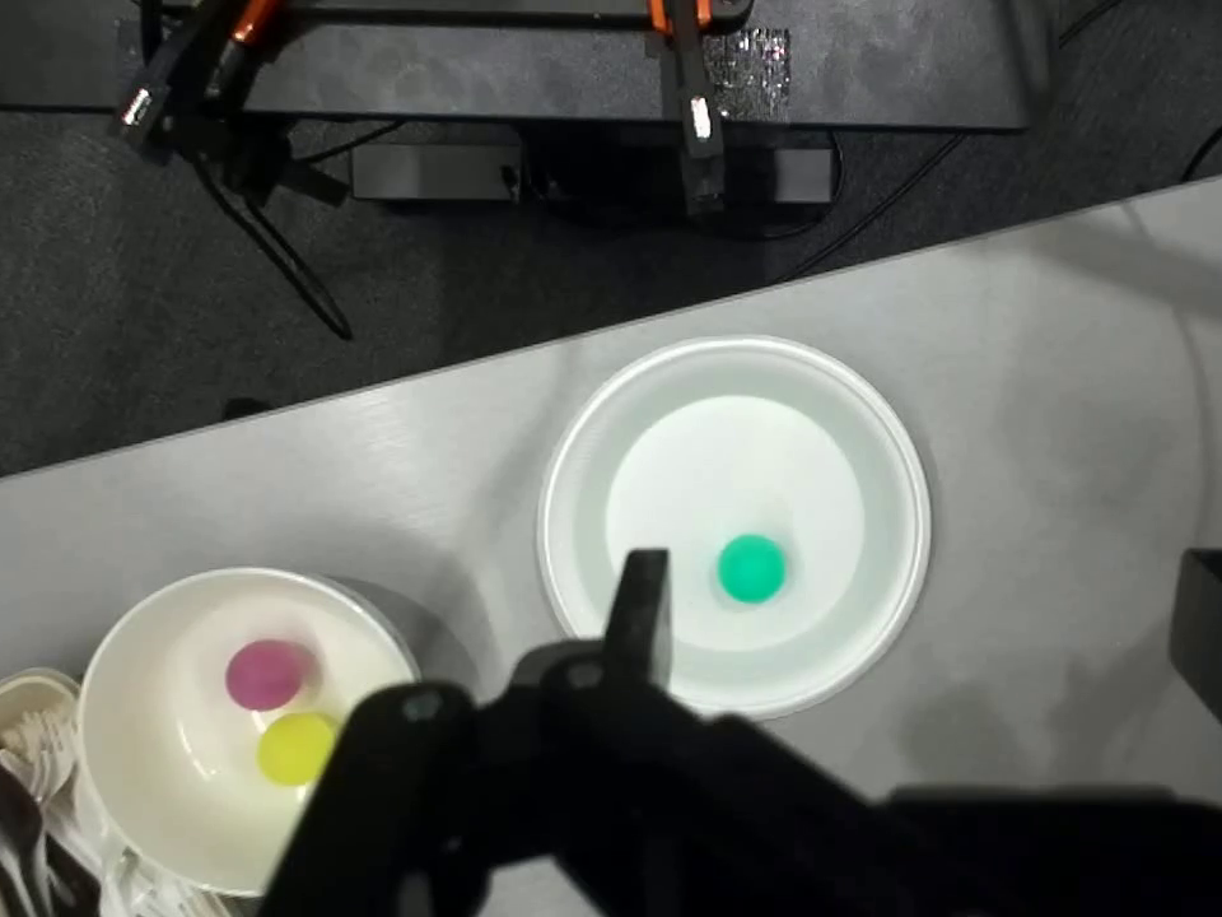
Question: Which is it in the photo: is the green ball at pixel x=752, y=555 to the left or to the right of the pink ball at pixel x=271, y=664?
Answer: Right

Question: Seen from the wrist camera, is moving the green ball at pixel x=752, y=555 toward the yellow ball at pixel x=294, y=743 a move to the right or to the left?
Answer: Left

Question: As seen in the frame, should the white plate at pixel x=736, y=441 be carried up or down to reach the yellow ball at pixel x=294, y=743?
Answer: Down

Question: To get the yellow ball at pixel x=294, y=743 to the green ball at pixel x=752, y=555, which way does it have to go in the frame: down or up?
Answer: Up

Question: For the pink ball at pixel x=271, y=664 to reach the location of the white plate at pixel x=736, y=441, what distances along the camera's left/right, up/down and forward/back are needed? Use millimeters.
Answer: Right by 258 mm; up by 125 mm; forward by 30 mm

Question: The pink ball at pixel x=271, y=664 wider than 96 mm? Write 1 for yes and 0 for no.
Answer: 0

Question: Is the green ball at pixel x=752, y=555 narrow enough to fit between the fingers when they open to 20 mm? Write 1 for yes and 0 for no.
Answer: 0

